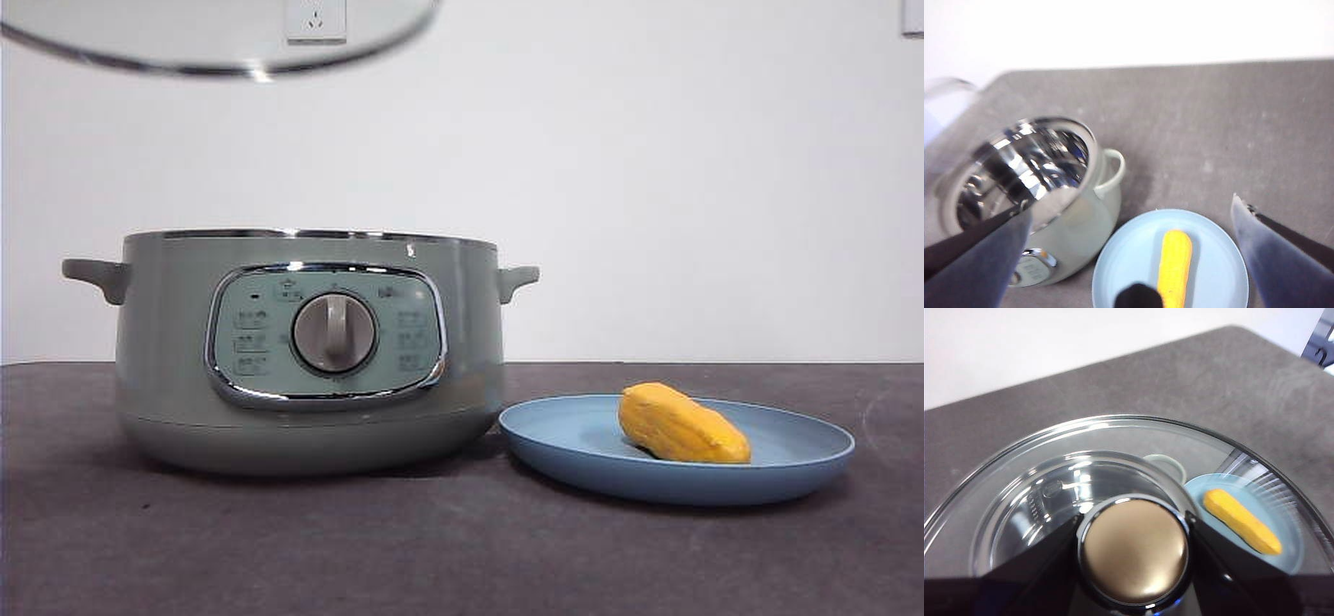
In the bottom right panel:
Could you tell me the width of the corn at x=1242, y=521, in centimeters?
4.1
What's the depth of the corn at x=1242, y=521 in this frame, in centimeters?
45.1
